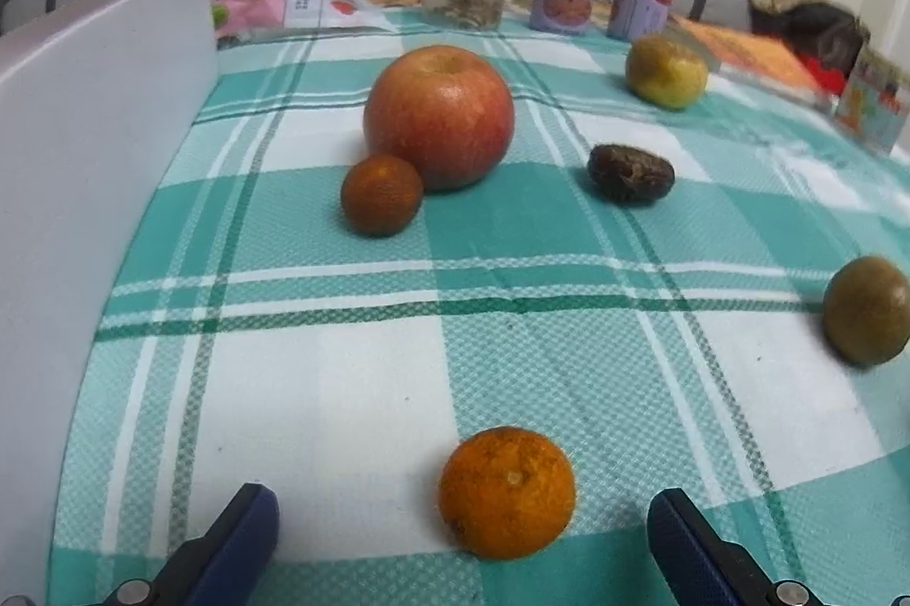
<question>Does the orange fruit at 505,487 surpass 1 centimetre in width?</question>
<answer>Yes</answer>
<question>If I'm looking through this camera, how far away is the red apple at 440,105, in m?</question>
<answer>0.166 metres</answer>
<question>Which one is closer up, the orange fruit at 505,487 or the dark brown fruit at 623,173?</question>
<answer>The orange fruit</answer>
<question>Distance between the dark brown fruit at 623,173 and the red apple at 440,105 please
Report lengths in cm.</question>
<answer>8.5 centimetres</answer>
